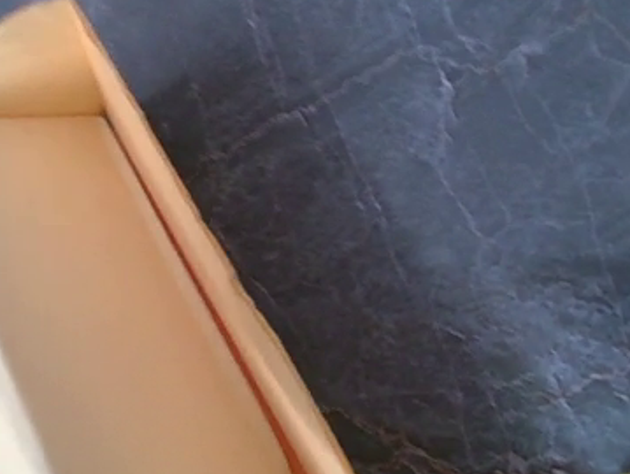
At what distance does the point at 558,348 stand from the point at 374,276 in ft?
0.102

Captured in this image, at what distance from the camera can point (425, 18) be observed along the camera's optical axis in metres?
0.102

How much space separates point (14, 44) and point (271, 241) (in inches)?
2.22

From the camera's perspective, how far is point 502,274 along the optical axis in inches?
3.93

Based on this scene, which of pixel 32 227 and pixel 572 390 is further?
pixel 32 227

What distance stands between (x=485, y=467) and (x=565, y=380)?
0.020 meters

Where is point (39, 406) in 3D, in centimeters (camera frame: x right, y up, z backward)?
(-4.1, -2.5, -10.2)

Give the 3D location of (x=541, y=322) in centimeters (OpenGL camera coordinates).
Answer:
(3.2, -1.2, -9.7)

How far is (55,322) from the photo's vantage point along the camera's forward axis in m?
0.109

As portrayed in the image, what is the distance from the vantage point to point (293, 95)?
0.119 metres

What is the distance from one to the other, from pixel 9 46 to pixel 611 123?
0.098 m

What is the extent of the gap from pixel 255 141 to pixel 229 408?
4.8cm

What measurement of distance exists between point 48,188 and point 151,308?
1.13 inches

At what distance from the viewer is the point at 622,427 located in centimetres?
9.2

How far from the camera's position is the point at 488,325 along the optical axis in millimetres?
102

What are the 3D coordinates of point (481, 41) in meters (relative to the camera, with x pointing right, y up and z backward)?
(0.024, 0.028, -0.097)

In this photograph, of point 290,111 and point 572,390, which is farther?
point 290,111

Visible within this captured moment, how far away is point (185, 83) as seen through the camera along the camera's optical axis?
135 millimetres

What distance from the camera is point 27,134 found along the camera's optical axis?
4.91 inches

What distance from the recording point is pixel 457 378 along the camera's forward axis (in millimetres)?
106

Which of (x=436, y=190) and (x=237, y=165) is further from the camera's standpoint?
(x=237, y=165)
